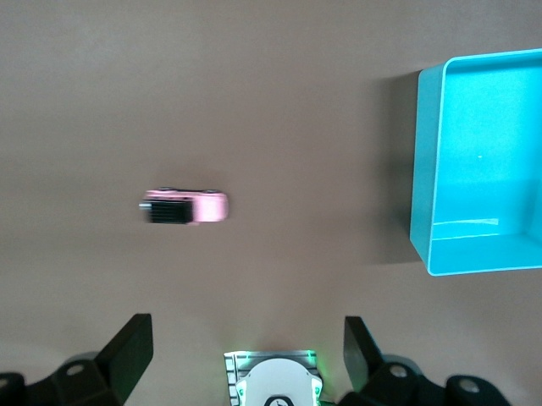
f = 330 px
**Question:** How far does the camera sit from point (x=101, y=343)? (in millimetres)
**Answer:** About 694mm from the camera.

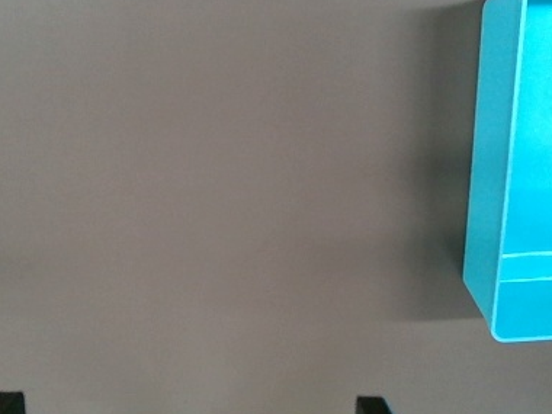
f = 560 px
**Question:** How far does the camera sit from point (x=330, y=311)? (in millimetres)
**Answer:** About 642mm from the camera.

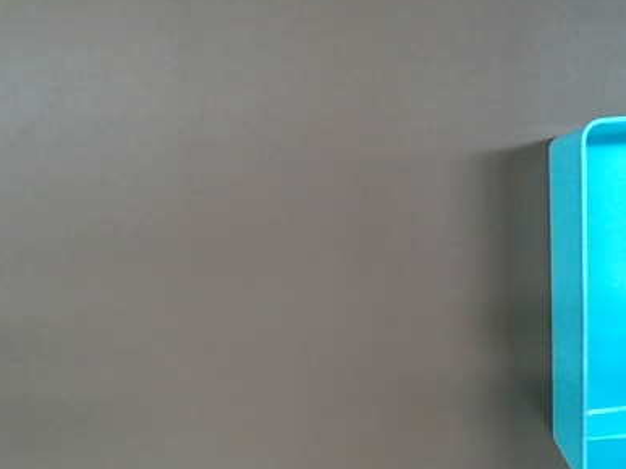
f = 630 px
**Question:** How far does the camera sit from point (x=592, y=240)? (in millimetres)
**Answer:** About 593mm from the camera.

